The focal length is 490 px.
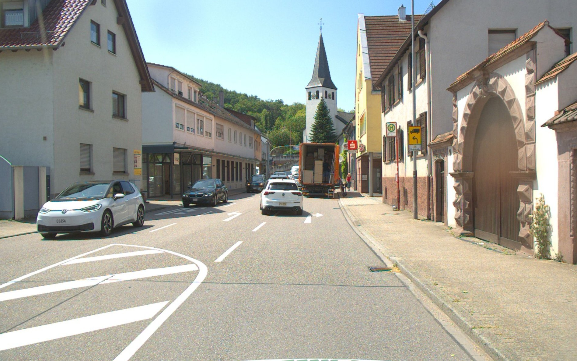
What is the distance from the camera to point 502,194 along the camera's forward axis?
38.7 ft

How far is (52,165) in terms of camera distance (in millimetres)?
21071

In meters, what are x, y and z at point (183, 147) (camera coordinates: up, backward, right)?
(2.35, -36.68, -7.82)

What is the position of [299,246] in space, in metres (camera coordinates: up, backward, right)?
(-1.43, -11.22, 0.25)

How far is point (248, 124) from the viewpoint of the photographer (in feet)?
215

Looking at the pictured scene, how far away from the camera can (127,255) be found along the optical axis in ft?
31.6

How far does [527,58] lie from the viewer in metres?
9.68

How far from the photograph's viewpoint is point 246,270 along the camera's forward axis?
830 centimetres

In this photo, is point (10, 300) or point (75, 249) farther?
point (75, 249)

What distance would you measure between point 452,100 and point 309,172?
2074cm

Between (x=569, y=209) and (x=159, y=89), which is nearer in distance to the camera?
(x=569, y=209)

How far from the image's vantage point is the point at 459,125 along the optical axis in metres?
13.9

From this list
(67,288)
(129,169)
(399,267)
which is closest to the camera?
(67,288)

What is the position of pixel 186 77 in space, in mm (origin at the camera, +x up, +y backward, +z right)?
(7812, -39286, -8146)

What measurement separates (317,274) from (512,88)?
235 inches

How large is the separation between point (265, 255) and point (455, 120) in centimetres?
758

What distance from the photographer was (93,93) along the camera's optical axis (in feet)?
79.7

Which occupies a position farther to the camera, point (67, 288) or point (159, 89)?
point (159, 89)

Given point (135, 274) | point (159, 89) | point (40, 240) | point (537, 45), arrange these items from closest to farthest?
point (135, 274)
point (537, 45)
point (40, 240)
point (159, 89)

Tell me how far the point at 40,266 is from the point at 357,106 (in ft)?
121

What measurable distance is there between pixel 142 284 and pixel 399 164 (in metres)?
17.6

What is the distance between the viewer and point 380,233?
14.0m

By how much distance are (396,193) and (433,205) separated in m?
6.95
